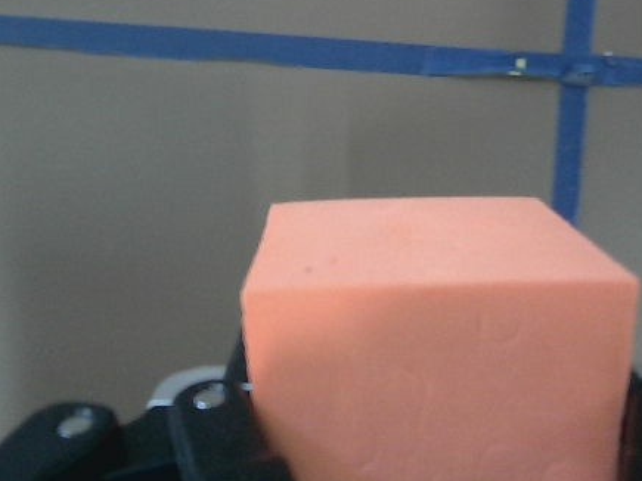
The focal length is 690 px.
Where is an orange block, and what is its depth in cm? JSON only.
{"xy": [439, 343], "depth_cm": 11.3}
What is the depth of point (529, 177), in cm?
23.2
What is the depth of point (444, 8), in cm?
22.2
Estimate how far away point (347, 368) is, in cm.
11.2
